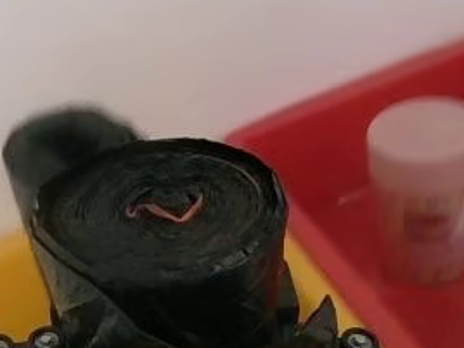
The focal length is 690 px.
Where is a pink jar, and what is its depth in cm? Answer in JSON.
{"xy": [425, 142], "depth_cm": 31.1}
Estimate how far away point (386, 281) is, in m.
0.36
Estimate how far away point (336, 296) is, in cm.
27.1
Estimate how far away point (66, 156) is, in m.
0.23
